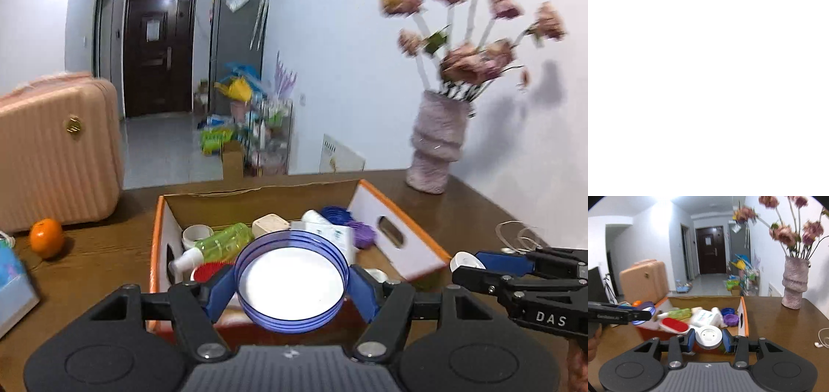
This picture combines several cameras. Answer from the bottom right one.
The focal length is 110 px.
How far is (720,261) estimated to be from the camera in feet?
14.156

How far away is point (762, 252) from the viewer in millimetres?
1475

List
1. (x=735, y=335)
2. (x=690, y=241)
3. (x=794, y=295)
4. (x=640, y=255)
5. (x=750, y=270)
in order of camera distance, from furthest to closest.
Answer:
(x=690, y=241) > (x=640, y=255) > (x=750, y=270) > (x=794, y=295) > (x=735, y=335)

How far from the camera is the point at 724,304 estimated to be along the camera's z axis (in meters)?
0.429

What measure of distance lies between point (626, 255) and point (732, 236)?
3200mm

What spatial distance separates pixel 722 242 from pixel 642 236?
293.8cm

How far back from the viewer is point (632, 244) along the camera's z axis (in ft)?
7.831

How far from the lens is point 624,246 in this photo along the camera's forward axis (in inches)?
96.06

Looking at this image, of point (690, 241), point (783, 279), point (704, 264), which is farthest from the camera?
point (704, 264)

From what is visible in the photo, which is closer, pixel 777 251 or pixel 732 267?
pixel 777 251

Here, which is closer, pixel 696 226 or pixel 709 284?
pixel 709 284

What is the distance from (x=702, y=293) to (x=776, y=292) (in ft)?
6.353

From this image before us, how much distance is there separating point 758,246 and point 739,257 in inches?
25.70

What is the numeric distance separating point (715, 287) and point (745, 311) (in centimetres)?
277.4

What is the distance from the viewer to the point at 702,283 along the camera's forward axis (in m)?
3.458

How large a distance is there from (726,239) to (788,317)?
14.300ft

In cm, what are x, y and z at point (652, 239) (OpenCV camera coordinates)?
(-146.1, -169.8, 226.4)

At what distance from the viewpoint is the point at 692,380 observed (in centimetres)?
4.4

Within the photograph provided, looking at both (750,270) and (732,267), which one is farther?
(732,267)

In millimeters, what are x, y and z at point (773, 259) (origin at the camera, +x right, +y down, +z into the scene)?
(758, -538, 1090)

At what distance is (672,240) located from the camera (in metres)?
2.417

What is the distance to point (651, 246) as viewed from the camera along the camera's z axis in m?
2.357

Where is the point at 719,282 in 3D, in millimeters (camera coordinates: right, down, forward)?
(332, -723, 3488)
